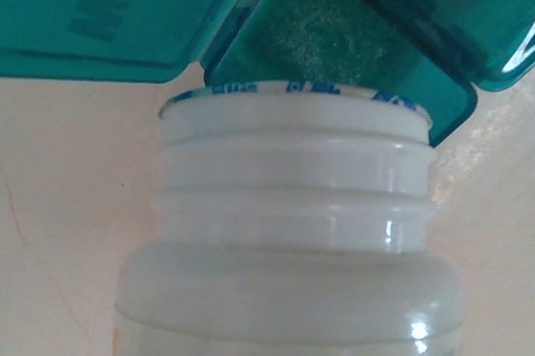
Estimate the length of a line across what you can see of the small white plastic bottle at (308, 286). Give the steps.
Physical size ≈ 4.3 cm
Edges: (120, 286), (459, 286)
Size in the image = 459 − 120 = 339 px
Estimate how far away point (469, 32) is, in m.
0.064
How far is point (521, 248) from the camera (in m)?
0.110
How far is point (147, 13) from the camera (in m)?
0.062
